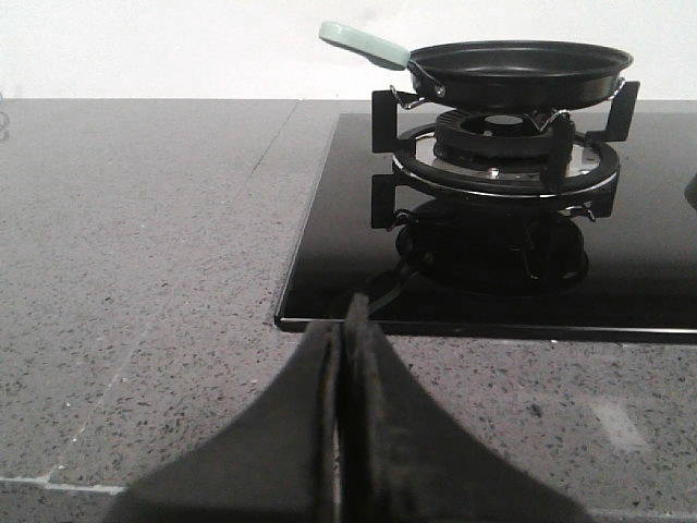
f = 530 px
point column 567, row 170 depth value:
40 centimetres
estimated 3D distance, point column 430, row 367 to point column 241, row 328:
9 centimetres
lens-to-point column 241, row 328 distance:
25 centimetres
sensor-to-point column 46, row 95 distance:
72 centimetres
